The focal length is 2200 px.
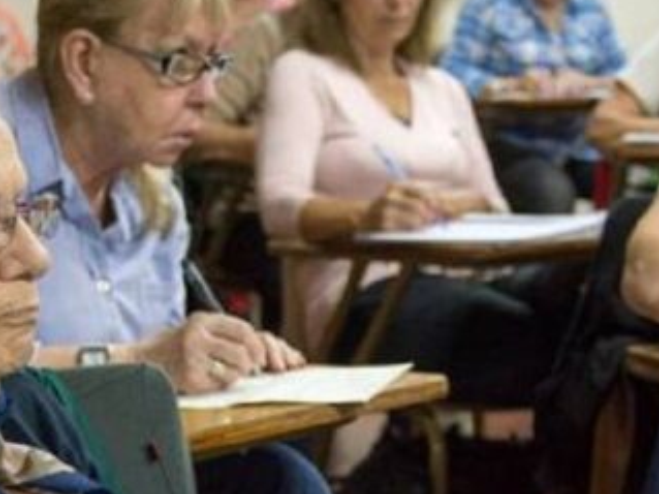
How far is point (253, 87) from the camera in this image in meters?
5.72

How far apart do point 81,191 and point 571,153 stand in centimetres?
404

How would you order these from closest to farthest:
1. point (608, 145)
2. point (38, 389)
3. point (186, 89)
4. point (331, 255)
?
point (38, 389), point (186, 89), point (331, 255), point (608, 145)

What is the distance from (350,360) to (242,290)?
3.87 feet

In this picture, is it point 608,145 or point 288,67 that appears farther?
point 608,145

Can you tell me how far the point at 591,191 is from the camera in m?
6.79

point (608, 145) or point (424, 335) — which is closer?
point (424, 335)

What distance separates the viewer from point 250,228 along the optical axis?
5309mm

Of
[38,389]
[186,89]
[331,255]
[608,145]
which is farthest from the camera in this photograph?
[608,145]

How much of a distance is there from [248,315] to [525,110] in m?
1.60

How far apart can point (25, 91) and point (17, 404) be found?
3.59 ft

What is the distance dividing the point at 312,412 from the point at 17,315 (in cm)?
80

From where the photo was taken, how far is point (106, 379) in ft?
6.83

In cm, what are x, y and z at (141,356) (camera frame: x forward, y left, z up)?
(268, 23, -13)

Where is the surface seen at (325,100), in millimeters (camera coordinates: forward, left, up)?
(4428, 9, 295)

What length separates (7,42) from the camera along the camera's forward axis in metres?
6.47

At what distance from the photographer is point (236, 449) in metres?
2.46

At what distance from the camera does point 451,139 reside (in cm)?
458

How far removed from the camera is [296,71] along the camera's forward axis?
4.42m

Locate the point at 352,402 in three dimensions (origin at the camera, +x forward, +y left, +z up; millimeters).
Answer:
(2566, -27, -181)

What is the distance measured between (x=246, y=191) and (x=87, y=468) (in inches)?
136

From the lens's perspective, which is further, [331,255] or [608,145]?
[608,145]

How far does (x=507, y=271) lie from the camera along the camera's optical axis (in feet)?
14.5
